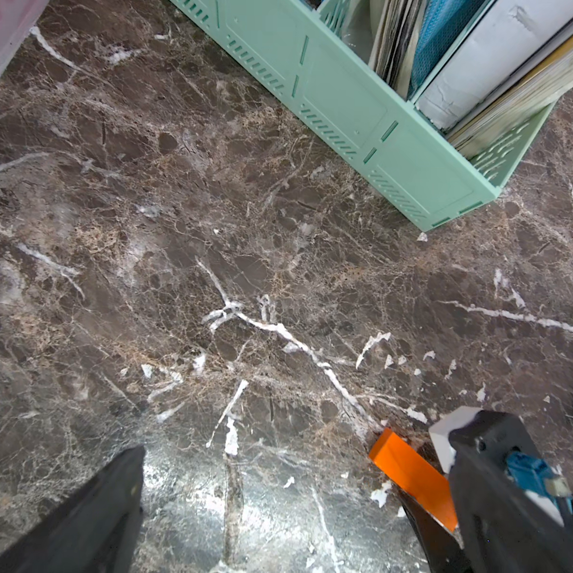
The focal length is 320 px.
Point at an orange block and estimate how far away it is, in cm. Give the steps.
Location: (411, 472)
Edges: (407, 493), (431, 465)
Apparent size = sqrt((431 - 407)^2 + (493 - 465)^2) = 37 px
True size ≈ 2.8 cm
Distance = focal length * true size / apparent size = 320 * 2.8 / 37 = 24.2 cm
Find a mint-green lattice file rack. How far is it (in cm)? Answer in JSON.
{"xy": [281, 38], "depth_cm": 23.1}
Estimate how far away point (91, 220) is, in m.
0.25
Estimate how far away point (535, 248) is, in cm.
32.1
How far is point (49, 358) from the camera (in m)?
0.24
